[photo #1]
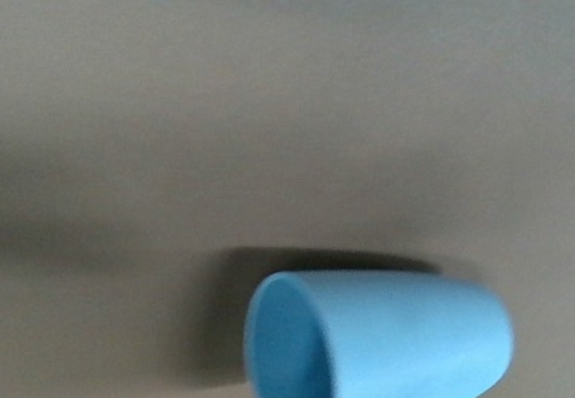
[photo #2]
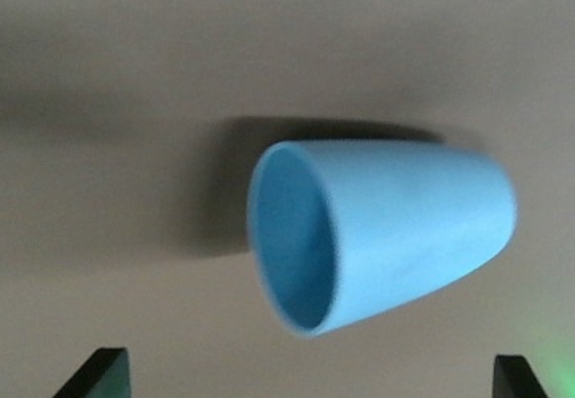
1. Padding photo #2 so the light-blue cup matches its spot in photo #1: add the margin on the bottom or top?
Top
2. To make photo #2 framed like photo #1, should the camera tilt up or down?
Up
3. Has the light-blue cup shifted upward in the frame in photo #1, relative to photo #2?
No
